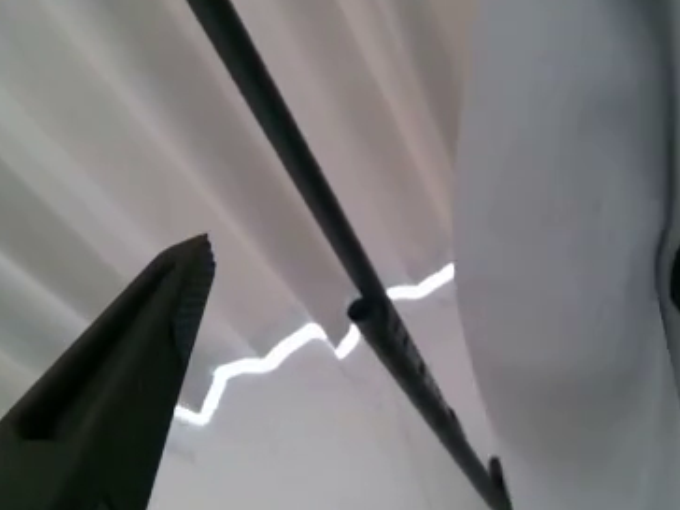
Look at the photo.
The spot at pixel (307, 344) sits 1.48m from the camera.
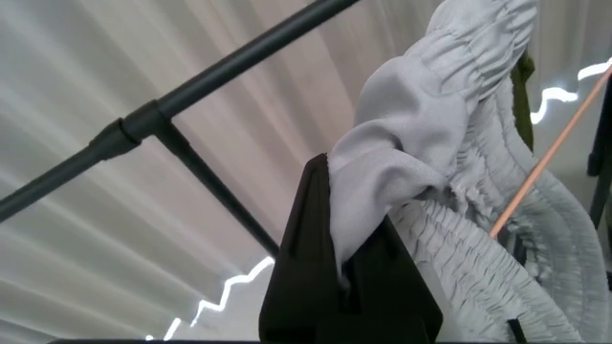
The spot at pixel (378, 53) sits 1.10m from the camera.
